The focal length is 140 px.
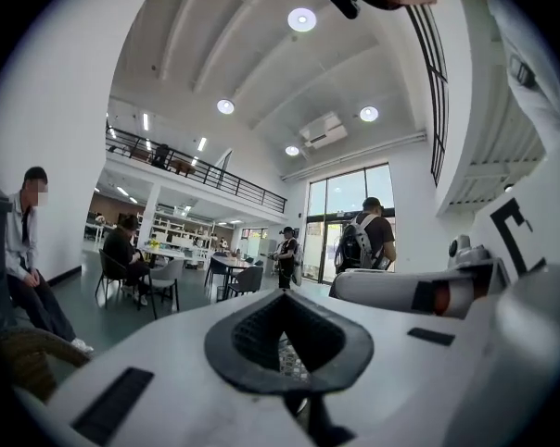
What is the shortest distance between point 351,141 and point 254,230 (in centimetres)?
610.1

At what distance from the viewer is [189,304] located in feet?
5.76

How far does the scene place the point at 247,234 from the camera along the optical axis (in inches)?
298.49

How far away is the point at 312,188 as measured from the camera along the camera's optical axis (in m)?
6.09

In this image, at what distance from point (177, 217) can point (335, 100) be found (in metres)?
5.85

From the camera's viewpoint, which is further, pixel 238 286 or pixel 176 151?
pixel 176 151

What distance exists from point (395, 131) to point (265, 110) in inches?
175.56

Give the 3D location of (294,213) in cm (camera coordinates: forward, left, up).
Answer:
(619.4, -64.1, 45.8)

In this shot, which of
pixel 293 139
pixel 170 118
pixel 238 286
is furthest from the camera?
pixel 293 139

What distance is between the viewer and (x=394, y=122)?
326.9 centimetres

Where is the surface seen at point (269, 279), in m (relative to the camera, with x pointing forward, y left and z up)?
(4.890, 0.392, -2.035)

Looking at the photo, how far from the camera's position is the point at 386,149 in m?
3.69

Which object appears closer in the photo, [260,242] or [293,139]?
[293,139]

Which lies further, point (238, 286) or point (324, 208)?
point (324, 208)

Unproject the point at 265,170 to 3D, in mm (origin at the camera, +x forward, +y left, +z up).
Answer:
(5965, 639, 2348)

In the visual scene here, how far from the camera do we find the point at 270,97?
12.033ft

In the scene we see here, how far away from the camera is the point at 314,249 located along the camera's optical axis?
533.2 centimetres

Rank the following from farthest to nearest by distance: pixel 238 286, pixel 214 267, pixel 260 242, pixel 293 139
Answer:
pixel 260 242 > pixel 293 139 > pixel 214 267 > pixel 238 286

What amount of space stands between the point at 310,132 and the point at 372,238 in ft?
13.91

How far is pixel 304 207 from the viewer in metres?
5.88

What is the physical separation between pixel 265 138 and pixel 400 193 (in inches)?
214.39

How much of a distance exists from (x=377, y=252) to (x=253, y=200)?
5.06 metres

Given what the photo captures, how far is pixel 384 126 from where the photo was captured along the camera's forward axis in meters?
3.53
